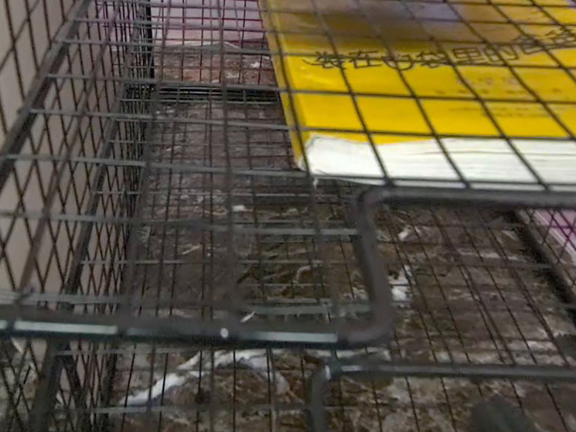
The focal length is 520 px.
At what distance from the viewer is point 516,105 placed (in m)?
0.17

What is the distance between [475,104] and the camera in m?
0.17

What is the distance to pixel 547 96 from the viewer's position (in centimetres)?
17.3

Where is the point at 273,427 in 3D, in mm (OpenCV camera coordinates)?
(-8, 76, 220)

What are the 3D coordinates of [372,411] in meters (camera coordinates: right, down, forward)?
(0.031, 0.071, 0.231)

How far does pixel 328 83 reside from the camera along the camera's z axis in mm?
173

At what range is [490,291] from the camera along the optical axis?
0.28 metres

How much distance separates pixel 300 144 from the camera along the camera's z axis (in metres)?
0.16

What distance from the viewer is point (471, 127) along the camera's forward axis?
16.1cm

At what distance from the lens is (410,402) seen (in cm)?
23.7

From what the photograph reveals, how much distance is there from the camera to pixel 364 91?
17.1 centimetres

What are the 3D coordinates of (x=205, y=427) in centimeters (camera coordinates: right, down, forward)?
(-3.4, 7.6, 21.5)
